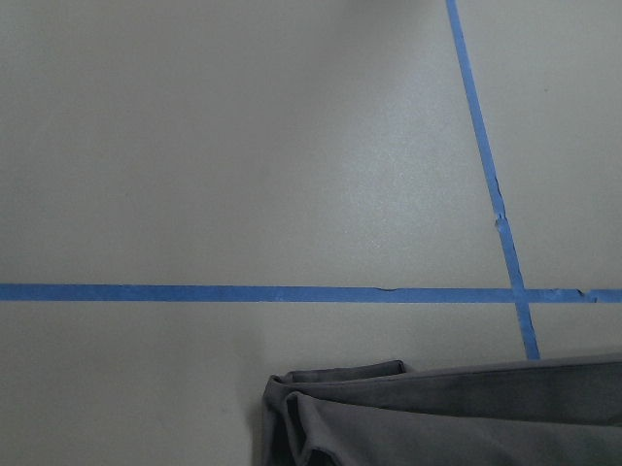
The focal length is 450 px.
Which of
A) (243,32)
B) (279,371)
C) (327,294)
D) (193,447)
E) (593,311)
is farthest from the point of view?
(243,32)

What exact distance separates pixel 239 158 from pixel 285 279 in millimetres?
94

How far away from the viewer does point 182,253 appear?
284 millimetres

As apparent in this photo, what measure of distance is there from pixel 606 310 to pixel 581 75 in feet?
0.732

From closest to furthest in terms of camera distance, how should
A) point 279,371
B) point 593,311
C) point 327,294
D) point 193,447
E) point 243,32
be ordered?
1. point 193,447
2. point 279,371
3. point 327,294
4. point 593,311
5. point 243,32

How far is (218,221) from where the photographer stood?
0.297 m

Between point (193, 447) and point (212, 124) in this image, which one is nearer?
point (193, 447)

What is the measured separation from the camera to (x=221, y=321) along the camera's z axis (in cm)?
27.2

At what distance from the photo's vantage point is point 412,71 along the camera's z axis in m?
0.378

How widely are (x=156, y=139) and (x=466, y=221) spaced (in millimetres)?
227

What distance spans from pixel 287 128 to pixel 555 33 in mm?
290

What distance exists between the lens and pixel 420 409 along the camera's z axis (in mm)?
269

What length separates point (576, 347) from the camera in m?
0.304

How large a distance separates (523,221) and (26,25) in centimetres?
39.6

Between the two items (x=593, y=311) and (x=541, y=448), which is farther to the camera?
(x=593, y=311)

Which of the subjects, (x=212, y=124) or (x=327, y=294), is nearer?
(x=327, y=294)

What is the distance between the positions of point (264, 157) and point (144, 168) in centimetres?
8.2

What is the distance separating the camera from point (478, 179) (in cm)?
34.5

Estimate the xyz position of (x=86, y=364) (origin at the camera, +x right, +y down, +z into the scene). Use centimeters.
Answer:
(-12.5, 7.2, 25.1)

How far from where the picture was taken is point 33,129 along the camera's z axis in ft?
0.989

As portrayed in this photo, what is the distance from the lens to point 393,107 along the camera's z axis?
0.359m

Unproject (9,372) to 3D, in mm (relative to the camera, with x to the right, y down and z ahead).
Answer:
(-164, 74, 243)

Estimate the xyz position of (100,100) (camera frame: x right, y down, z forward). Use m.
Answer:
(-0.149, -0.095, 0.318)
